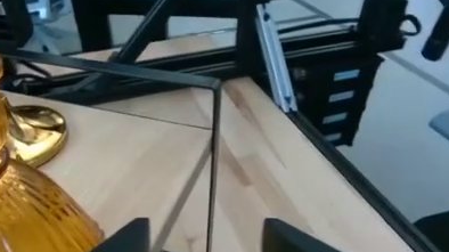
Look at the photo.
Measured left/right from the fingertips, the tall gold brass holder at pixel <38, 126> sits 4 inches to the left.
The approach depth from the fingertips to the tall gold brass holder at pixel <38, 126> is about 5 inches.
